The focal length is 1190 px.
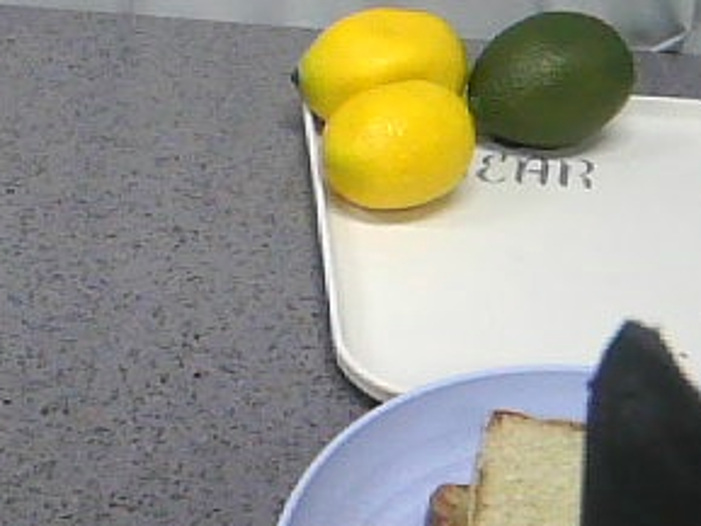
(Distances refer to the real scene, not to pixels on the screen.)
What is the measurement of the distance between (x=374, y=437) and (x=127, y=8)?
1.390 feet

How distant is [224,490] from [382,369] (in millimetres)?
89

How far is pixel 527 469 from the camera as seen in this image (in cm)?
36.0

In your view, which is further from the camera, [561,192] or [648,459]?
[561,192]

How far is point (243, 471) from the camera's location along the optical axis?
0.39 meters

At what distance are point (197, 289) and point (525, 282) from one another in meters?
0.14

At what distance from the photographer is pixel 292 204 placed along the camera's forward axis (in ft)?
1.78

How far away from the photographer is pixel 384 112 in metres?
0.53

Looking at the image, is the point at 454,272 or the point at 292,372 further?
the point at 454,272

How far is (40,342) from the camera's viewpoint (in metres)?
0.43

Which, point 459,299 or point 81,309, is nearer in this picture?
point 81,309

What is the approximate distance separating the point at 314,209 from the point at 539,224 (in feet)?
0.34

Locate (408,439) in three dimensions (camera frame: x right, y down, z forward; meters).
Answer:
(0.018, 0.056, 0.384)

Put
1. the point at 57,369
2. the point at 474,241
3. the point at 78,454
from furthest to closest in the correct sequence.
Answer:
1. the point at 474,241
2. the point at 57,369
3. the point at 78,454

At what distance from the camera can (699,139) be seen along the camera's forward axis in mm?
660

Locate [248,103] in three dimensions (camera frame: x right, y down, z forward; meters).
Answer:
(-0.054, -0.085, 0.627)

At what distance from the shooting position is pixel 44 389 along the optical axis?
412mm

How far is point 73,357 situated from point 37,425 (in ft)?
0.13

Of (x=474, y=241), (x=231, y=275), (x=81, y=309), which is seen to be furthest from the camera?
(x=474, y=241)

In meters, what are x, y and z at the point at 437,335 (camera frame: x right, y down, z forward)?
(0.034, 0.028, 0.475)

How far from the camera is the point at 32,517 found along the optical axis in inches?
14.26

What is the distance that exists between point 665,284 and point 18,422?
285mm

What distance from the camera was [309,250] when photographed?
511mm
